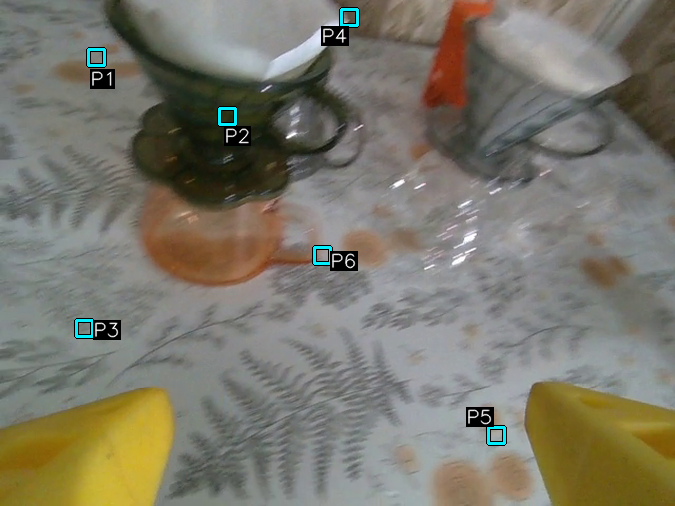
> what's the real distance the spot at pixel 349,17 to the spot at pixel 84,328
approx 585 mm
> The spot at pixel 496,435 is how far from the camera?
Approximately 284 mm.
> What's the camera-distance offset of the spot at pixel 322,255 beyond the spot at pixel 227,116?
Around 148 mm, I think.
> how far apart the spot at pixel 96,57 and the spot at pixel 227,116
That's roughly 328 mm.
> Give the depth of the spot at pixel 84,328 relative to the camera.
Roughly 252 mm.
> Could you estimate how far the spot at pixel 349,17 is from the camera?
Maybe 630 mm.
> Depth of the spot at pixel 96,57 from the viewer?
Depth: 416 mm.
